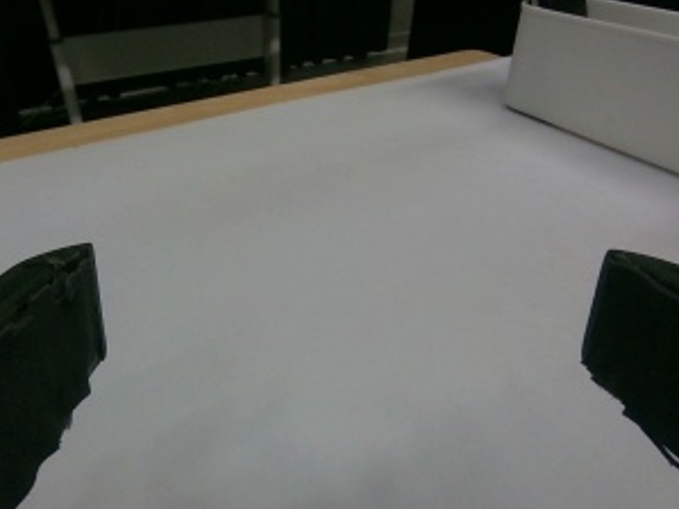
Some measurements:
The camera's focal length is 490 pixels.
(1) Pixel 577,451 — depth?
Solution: Roughly 20.6 centimetres.
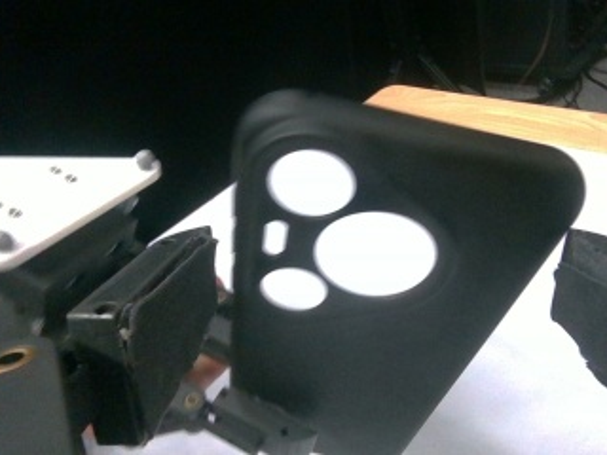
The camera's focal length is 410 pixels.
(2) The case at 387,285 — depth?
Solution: Roughly 10.9 centimetres.
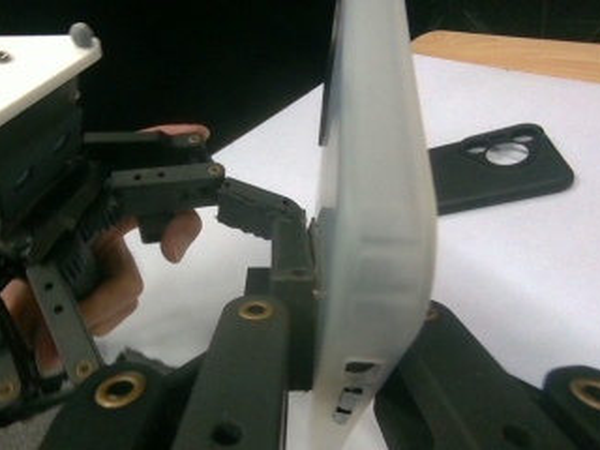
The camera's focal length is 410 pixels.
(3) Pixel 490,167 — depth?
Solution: Roughly 32.1 centimetres.
